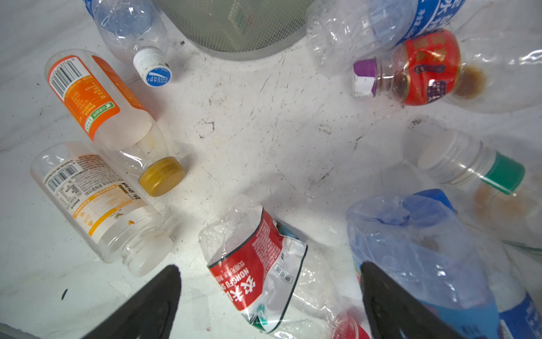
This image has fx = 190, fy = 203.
Prompt: Does the extended centerline of the gripper come within 3 centimetres of the crushed red-labelled bottle at pixel x=270, y=272?
Response: No

Prompt: How far is the crushed red-labelled bottle at pixel x=270, y=272 beyond where the jaws currently end, along the gripper axis? No need to be exact. Spell it out.
Response: Four centimetres

